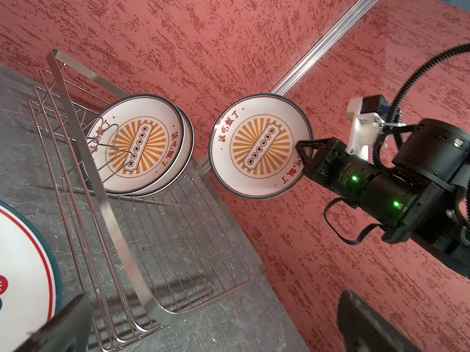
On which side should I place a label so it sits over the white sunburst plate @ x=140, y=124, right or left?

Left

Going by the picture, should the dish rack @ x=162, y=250 be shifted left or right to make it more off-centre?

Left

Suppose I mirror this picture across its horizontal axis. Would the white sunburst plate @ x=140, y=124 then appear on the left or right?

Left

